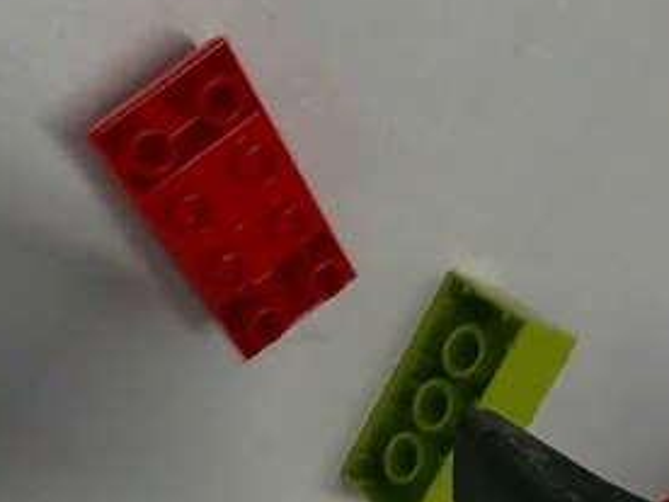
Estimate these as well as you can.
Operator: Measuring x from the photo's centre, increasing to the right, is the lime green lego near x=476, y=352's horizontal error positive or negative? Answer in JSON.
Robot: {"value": "positive"}
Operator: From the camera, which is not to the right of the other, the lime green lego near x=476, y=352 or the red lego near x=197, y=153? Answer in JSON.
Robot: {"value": "the red lego"}
